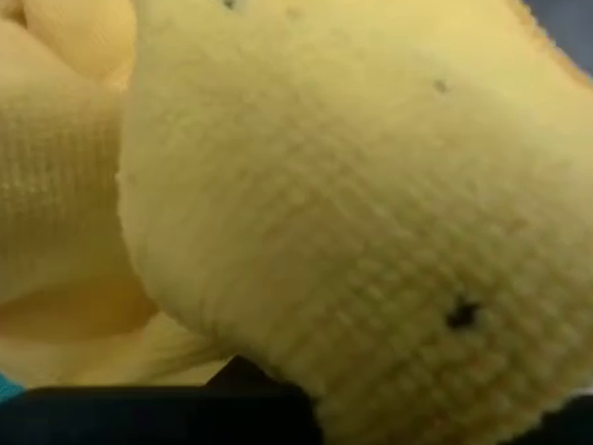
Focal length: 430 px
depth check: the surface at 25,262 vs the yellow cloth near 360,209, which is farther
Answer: The surface at 25,262
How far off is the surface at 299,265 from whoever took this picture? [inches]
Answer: 2.4 in
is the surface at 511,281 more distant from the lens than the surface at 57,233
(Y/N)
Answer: N
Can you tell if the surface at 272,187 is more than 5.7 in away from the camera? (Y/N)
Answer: N
